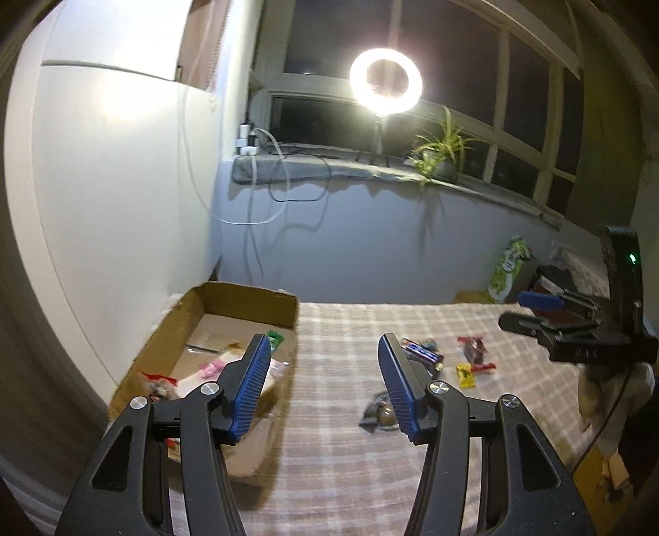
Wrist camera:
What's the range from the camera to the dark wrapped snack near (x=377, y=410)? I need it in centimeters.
approx. 26.2 centimeters
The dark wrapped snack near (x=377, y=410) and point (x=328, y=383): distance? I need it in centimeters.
approx. 7.6 centimeters
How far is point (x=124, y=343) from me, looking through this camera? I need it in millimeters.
approx. 270 millimeters
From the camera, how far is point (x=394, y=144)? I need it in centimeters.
approx. 134.9 centimeters
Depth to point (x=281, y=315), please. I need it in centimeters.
approx. 37.7 centimeters
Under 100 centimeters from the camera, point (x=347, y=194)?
yes
